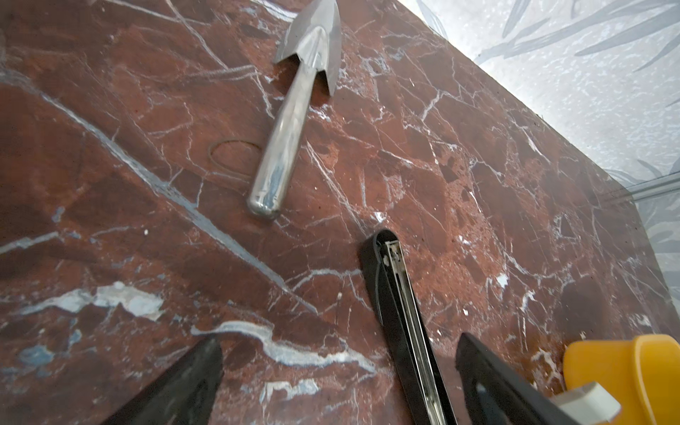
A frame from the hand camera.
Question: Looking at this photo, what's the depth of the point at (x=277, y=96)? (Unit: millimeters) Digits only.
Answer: 217

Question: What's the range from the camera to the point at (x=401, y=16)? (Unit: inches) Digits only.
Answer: 14.6

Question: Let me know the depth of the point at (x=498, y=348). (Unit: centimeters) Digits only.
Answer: 24.0

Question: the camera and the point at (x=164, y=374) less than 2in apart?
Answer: no

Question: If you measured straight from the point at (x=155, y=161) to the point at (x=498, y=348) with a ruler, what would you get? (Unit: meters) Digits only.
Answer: 0.335

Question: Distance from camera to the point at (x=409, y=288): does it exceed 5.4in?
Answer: yes

